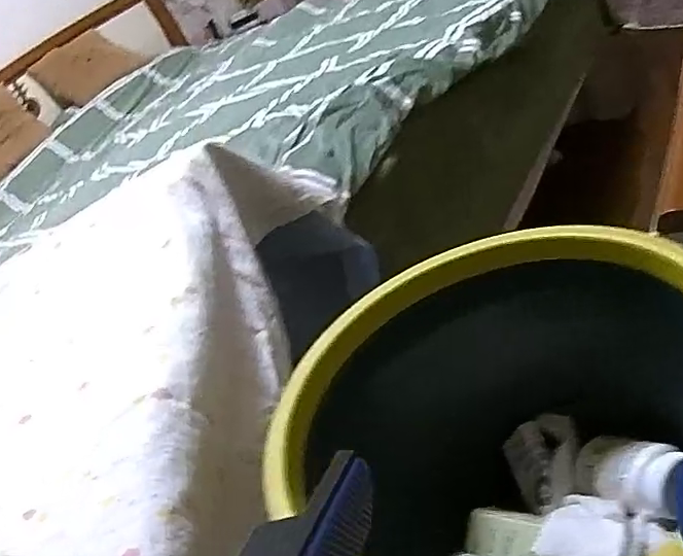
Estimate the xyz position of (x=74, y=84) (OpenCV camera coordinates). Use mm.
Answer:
(-1217, -824, 2523)

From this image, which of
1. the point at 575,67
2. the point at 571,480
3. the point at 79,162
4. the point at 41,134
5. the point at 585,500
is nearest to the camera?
the point at 585,500

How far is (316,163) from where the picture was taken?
0.92m

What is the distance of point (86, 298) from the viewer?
43.0 centimetres

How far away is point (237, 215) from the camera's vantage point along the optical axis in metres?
0.49

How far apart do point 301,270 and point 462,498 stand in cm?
29.7

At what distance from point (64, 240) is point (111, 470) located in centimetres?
31.6

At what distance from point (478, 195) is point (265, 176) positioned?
0.72 m

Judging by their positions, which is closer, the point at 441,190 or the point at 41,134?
the point at 441,190

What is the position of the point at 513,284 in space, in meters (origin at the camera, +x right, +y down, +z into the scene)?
(0.098, 0.004, 0.351)

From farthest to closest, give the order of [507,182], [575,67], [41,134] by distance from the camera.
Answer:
1. [41,134]
2. [575,67]
3. [507,182]

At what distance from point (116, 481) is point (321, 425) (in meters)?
0.11

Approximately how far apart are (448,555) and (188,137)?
4.367 feet

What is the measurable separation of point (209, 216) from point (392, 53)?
96.0 cm

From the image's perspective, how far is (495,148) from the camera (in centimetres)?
125.0

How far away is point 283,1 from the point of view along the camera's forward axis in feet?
11.00

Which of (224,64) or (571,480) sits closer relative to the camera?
(571,480)

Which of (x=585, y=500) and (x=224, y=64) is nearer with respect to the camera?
(x=585, y=500)

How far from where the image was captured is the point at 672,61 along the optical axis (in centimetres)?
217.1

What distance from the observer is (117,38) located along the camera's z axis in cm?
281.4

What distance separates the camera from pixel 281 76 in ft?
5.25

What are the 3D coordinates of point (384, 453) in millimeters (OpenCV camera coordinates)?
(22, 99, 352)

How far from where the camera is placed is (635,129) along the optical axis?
74.13 inches
